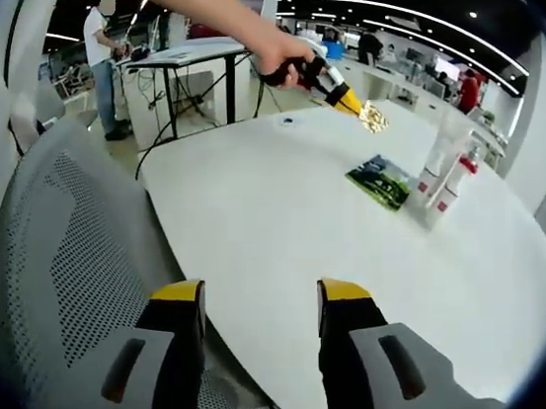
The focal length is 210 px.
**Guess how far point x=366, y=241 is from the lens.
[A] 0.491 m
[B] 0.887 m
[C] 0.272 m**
C

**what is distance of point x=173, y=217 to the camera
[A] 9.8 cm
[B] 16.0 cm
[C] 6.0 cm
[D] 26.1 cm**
D

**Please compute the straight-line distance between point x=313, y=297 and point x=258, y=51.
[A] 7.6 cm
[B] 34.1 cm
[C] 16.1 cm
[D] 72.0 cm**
B

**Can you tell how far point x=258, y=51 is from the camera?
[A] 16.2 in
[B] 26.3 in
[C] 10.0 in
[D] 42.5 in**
C

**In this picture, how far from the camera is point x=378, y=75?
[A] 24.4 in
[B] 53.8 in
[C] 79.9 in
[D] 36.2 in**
C

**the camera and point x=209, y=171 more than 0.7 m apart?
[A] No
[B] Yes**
A

